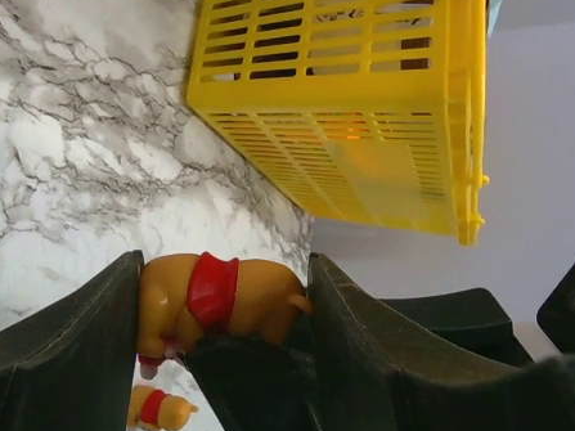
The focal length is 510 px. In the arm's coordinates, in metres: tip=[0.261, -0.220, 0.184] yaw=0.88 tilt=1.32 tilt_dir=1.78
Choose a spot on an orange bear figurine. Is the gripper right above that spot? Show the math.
Orange bear figurine: at (170, 301)
Where the gripper would land: (226, 267)
Gap right in the picture ≈ -0.018 m
Gap up in the picture ≈ -0.007 m
Picture right, in the arm's axes = (cos(yaw), sin(yaw)) = (cos(0.88), sin(0.88)) = (0.637, 0.771)
Picture up, in the arm's axes = (-sin(yaw), cos(yaw)) = (-0.771, 0.637)
Move = gap right * picture right + gap up * picture up = -0.018 * (0.637, 0.771) + (-0.007) * (-0.771, 0.637) = (-0.006, -0.018) m
New position = tip + move = (0.261, -0.220) + (-0.006, -0.018) = (0.255, -0.238) m
Length of the move = sqrt((-0.006)^2 + (-0.018)^2) = 0.019 m
Lined up (within 0.02 m)? 0.019 < 0.02, so yes
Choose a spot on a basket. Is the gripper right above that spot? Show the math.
Basket: at (347, 82)
Where the gripper would land: (226, 267)
Gap right in the picture ≈ 0.229 m
Gap up in the picture ≈ 0.103 m
Picture right, in the arm's axes = (cos(yaw), sin(yaw)) = (cos(0.88), sin(0.88)) = (0.637, 0.771)
Picture up, in the arm's axes = (-sin(yaw), cos(yaw)) = (-0.771, 0.637)
Move = gap right * picture right + gap up * picture up = 0.229 * (0.637, 0.771) + 0.103 * (-0.771, 0.637) = (0.066, 0.242) m
New position = tip + move = (0.261, -0.220) + (0.066, 0.242) = (0.327, 0.022) m
Length of the move = sqrt(0.066^2 + 0.242^2) = 0.251 m
Lined up (within 0.02 m)? 0.251 >= 0.02, so no
